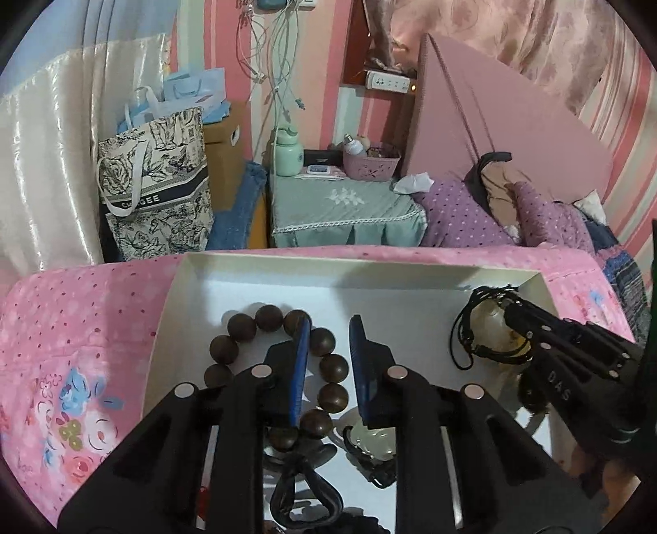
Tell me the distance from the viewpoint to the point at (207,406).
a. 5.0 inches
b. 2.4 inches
b
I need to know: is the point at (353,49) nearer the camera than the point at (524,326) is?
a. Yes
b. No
b
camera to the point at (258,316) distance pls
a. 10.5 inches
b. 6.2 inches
b
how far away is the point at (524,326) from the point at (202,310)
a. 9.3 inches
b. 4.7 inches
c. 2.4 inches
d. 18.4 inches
a
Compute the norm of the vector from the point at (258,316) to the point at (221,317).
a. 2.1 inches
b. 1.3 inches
b
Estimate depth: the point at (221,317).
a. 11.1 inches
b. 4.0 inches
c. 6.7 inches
c
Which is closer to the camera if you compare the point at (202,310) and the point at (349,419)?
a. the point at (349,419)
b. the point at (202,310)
a
